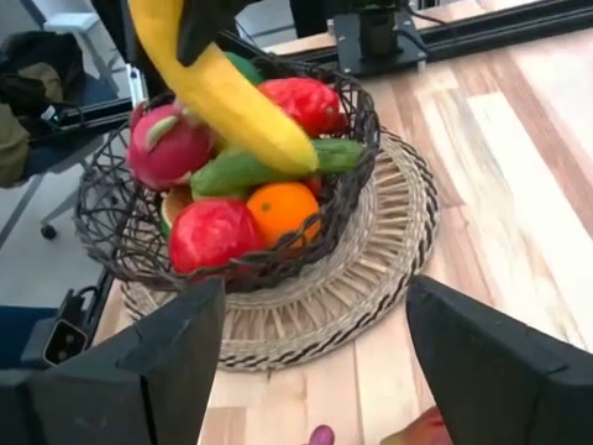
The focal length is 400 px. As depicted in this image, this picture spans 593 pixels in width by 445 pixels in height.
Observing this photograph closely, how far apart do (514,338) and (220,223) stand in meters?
0.276

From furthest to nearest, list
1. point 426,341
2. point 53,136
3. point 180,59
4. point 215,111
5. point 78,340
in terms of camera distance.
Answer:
point 53,136 > point 78,340 > point 215,111 > point 180,59 > point 426,341

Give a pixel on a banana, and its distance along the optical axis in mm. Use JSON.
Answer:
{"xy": [220, 85], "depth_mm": 278}

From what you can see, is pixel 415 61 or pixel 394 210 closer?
pixel 394 210

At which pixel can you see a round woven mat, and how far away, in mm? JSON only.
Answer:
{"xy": [376, 267], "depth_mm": 399}

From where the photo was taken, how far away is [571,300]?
34.1cm

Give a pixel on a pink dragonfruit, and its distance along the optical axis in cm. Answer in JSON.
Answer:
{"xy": [167, 146], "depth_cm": 40.9}

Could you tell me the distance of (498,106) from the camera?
0.521 metres

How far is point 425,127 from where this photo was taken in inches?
20.74

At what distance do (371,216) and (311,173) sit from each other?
0.371 ft

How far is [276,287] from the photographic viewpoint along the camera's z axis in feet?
1.336

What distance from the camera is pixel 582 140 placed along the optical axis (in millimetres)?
454

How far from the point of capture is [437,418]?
281mm

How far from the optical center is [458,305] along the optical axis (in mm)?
85

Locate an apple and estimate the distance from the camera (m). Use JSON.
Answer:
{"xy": [210, 235], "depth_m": 0.322}

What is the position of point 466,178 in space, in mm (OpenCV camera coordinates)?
(188, -49, 455)

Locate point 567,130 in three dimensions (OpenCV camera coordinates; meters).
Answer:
(0.307, -0.105, 0.468)

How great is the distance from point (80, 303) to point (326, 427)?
0.976 feet

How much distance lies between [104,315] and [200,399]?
41.3cm

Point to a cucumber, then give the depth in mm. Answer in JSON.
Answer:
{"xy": [264, 167], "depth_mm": 357}

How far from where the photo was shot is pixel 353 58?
2.081ft

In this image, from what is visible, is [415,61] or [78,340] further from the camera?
[415,61]
